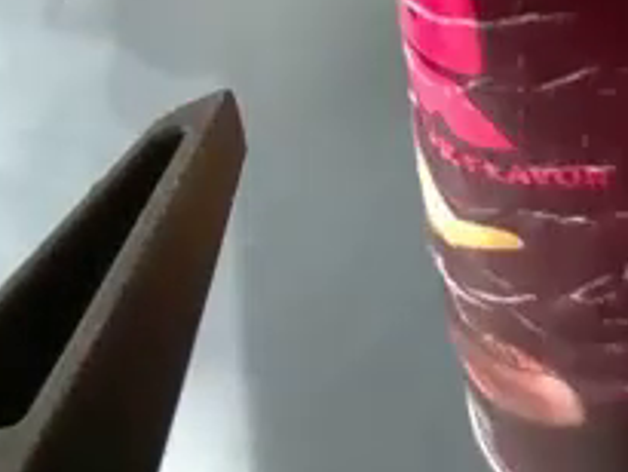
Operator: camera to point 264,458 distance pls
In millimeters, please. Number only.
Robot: 217
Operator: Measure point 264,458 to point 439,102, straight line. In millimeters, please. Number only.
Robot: 131
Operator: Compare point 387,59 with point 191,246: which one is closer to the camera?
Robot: point 191,246
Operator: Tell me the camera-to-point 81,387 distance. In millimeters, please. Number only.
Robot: 92
